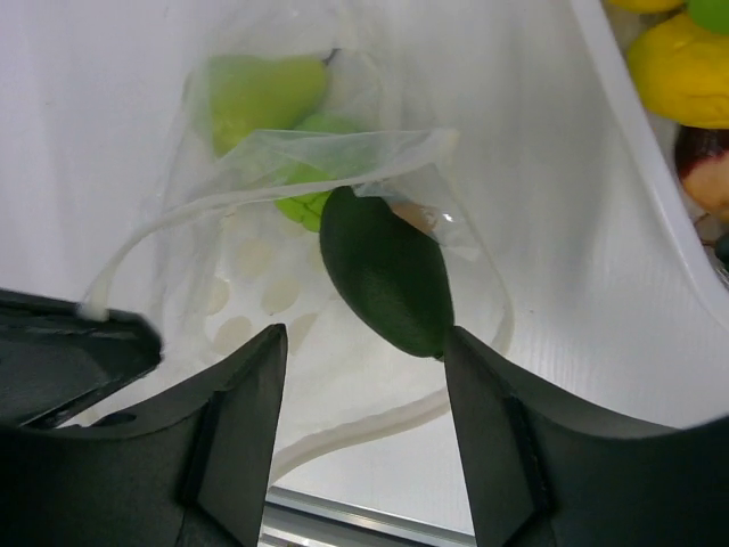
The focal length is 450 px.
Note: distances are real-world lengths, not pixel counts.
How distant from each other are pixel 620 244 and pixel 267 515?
0.36 metres

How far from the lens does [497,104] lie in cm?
26.6

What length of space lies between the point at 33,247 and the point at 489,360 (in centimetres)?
51.0

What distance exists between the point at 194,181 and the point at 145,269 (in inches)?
3.95

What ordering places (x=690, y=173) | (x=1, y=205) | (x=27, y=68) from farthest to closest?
(x=1, y=205) → (x=27, y=68) → (x=690, y=173)

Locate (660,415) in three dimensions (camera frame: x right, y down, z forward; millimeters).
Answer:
(174, 82, 264)

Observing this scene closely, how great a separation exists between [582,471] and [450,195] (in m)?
0.24

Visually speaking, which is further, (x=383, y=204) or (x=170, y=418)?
(x=383, y=204)

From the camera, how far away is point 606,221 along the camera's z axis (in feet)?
0.84

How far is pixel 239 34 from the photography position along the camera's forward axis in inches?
12.64

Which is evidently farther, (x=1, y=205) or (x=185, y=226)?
(x=1, y=205)

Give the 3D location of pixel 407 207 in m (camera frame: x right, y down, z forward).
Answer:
(0.018, -0.034, 0.217)

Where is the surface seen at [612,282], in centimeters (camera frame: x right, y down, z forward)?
(14.3, 0.2, 26.0)

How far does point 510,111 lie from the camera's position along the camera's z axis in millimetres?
264

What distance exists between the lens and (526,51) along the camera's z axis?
0.836 feet

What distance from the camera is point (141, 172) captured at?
380 millimetres

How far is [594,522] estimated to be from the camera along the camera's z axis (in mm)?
58

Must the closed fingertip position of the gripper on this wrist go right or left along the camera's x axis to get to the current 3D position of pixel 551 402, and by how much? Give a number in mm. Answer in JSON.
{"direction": "right", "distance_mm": 36}

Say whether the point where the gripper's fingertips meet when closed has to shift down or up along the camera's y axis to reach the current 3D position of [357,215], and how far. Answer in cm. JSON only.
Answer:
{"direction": "up", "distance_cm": 5.0}

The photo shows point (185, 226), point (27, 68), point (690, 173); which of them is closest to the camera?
point (690, 173)

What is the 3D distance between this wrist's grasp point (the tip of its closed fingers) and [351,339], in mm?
186

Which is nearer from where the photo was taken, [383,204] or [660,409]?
[383,204]

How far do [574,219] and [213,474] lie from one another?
0.802ft

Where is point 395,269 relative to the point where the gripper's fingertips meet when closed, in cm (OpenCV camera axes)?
(1.4, -2.4, 6.2)

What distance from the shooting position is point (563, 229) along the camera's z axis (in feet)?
0.87

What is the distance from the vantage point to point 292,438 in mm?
372

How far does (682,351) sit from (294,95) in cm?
27.8
